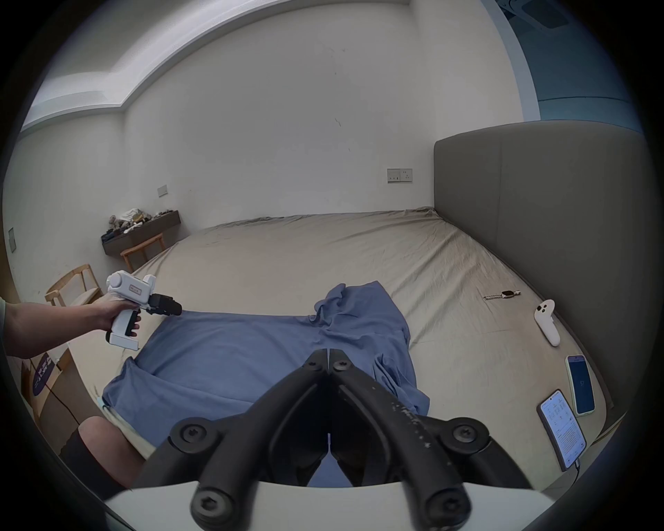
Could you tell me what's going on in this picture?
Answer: A person's arm holds a white and black gripper device at the edge of a blue garment spread on a bed, with a black gripper in the foreground and a few small electronics lying off to the right.
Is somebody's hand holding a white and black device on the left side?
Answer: Yes, a hand on the left is gripping a white and black device.
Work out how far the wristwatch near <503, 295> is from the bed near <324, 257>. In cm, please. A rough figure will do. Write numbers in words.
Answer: sixty-one centimetres
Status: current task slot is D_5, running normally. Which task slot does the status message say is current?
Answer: Task slot D_5.
